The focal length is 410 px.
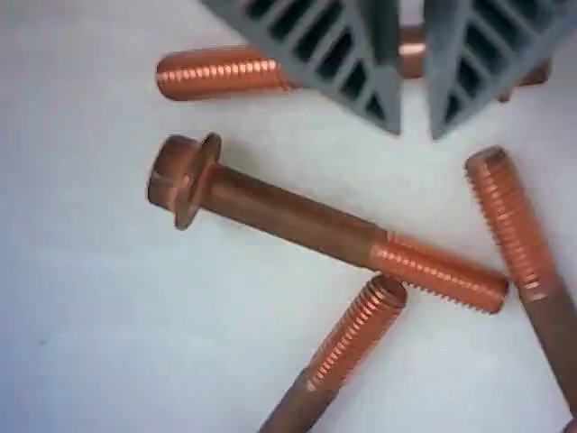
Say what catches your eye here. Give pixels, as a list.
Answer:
- flanged bolt (315,226)

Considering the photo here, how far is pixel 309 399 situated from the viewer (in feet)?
0.524
